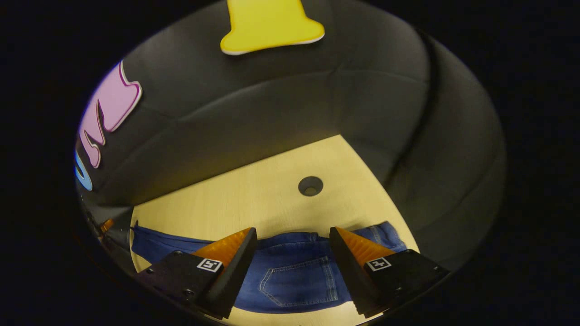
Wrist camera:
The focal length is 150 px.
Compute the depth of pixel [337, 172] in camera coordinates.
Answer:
29.5 cm
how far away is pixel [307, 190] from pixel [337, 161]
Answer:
10.2 cm
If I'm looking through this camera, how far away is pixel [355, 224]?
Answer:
21.5 cm
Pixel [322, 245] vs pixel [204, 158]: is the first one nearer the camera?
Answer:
yes
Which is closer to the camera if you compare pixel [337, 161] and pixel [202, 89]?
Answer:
pixel [202, 89]
